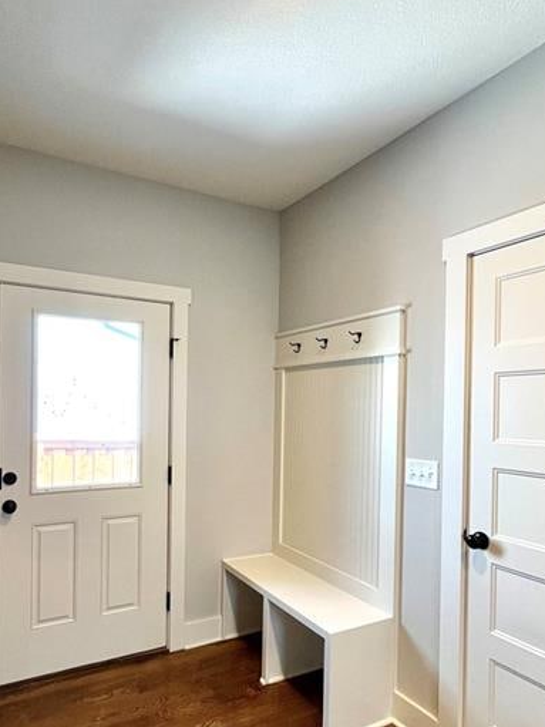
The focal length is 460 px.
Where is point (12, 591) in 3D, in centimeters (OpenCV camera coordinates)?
(-130, 114, 208)

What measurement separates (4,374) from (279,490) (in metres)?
1.73

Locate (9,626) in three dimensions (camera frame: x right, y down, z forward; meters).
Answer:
(-1.31, 1.32, 2.06)

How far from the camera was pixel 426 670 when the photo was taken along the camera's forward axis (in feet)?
6.32

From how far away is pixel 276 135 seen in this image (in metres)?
2.30

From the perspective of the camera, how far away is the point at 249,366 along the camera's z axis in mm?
2958

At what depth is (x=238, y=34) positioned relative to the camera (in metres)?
1.69

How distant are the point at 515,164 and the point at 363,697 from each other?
7.32 feet

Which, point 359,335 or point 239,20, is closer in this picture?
point 239,20

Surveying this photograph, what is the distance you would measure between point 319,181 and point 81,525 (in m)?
2.31

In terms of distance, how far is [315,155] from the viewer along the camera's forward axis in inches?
97.9

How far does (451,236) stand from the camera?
2027 millimetres

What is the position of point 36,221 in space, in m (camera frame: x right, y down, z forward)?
(-1.21, -0.71, 2.32)

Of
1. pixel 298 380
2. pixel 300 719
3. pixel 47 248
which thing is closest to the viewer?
pixel 300 719

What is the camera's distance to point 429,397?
2.06 meters

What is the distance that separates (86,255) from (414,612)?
2.36 meters

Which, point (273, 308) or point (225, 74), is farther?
point (273, 308)

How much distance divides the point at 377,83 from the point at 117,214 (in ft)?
4.64

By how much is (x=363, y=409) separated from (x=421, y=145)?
1.20m

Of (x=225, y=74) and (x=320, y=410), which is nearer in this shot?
(x=225, y=74)

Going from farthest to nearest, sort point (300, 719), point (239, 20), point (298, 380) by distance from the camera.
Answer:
point (298, 380), point (300, 719), point (239, 20)

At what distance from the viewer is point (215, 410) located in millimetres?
2797

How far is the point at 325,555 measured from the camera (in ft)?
8.22
